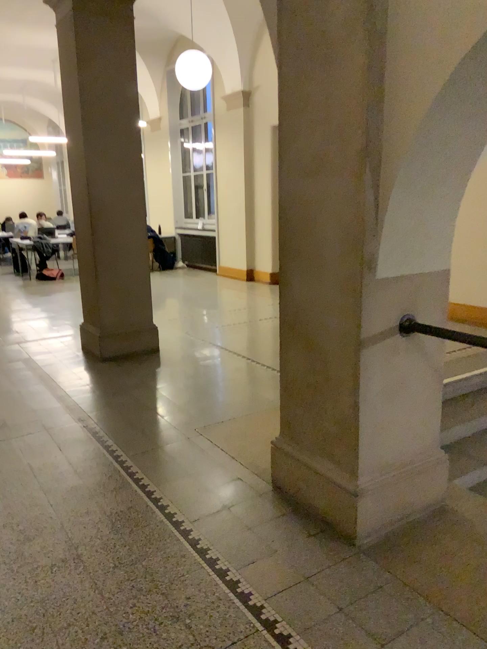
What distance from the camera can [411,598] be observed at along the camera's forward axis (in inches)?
78.7

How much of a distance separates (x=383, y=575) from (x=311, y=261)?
1.30 meters

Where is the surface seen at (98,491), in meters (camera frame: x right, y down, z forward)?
(-0.74, 0.90, 2.77)

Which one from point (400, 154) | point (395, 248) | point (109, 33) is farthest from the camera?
point (109, 33)

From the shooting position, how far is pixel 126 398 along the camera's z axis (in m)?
4.09

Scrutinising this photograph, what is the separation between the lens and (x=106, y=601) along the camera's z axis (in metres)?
2.01

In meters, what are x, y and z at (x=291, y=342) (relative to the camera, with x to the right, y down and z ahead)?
(0.23, 0.12, 2.53)

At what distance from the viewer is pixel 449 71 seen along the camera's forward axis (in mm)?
1794

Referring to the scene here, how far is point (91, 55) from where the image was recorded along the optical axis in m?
4.63

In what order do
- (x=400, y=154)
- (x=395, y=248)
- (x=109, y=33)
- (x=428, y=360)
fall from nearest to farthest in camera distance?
(x=400, y=154) < (x=395, y=248) < (x=428, y=360) < (x=109, y=33)

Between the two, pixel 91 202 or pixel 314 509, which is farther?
pixel 91 202

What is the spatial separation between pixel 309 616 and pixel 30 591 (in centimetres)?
108

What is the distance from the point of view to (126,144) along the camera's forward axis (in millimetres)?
4879

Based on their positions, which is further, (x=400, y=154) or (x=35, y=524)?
(x=35, y=524)

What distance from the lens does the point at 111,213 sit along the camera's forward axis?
4.93 m

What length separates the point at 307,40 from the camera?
2.19 metres

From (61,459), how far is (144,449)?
1.59 ft

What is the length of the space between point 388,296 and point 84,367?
343 cm

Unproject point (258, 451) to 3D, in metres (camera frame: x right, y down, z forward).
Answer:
(0.10, 0.80, 3.20)

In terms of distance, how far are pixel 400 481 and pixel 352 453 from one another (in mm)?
306

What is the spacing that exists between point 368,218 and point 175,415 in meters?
2.18

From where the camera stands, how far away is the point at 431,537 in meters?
2.35

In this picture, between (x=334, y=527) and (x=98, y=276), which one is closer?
(x=334, y=527)
